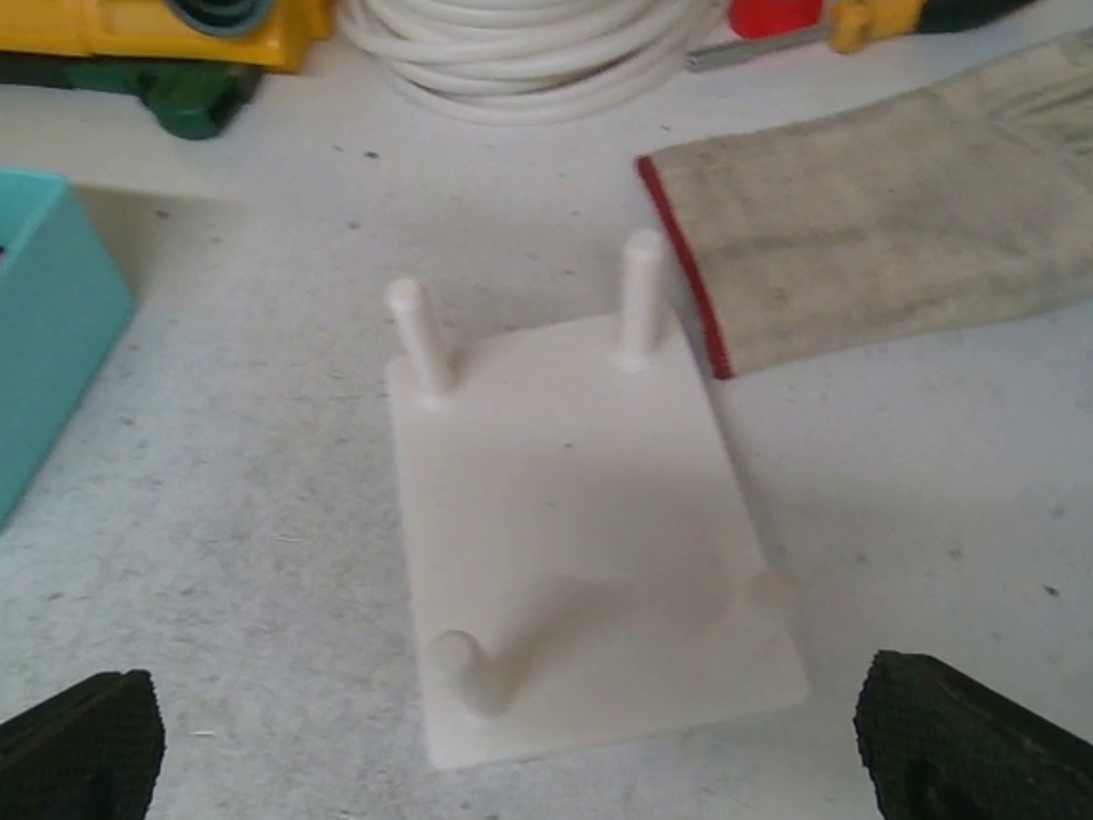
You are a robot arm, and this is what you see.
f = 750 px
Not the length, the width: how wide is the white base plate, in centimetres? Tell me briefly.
11.8 centimetres
